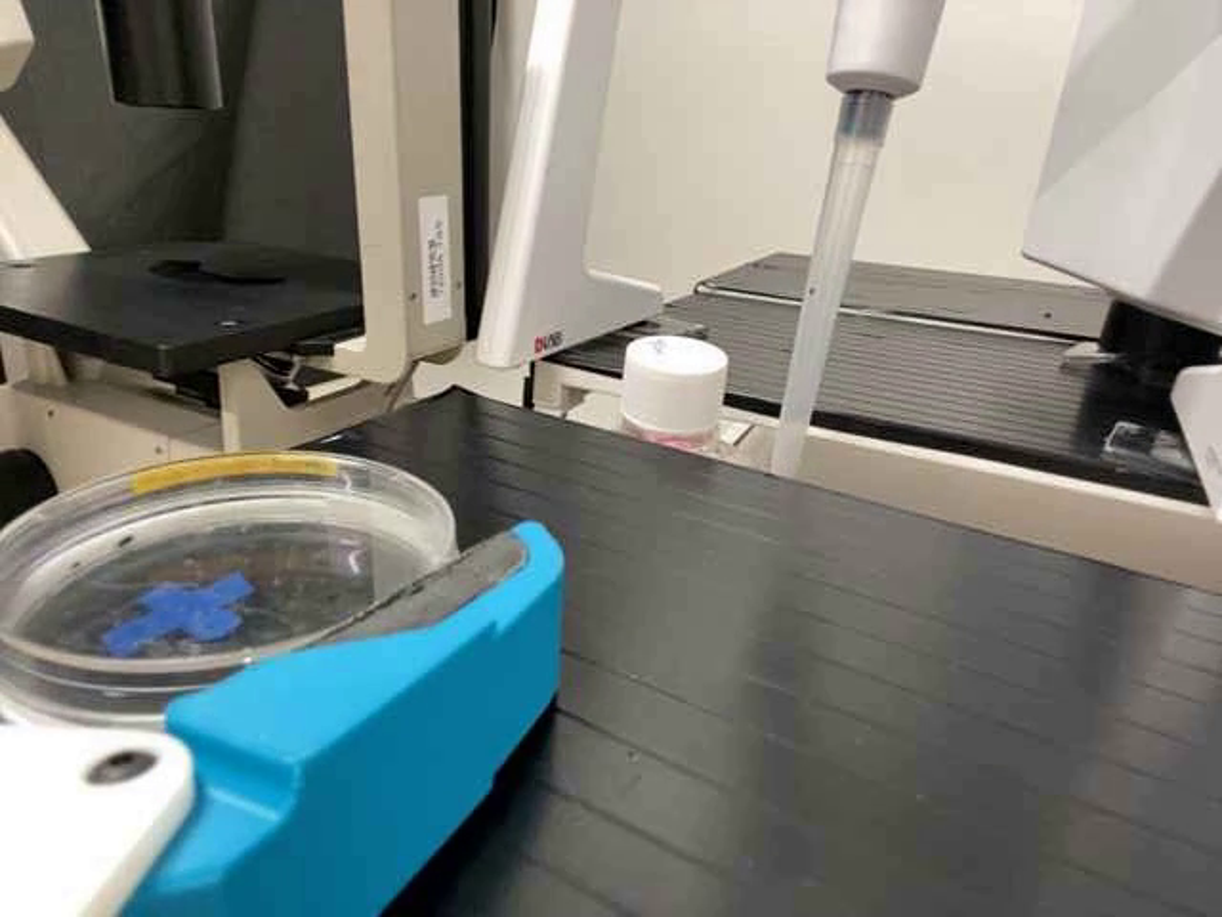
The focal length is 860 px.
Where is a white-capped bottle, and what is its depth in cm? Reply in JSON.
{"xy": [674, 386], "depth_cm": 32.6}
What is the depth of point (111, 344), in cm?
35.6
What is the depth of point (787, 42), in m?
0.98
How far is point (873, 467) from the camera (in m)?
0.37
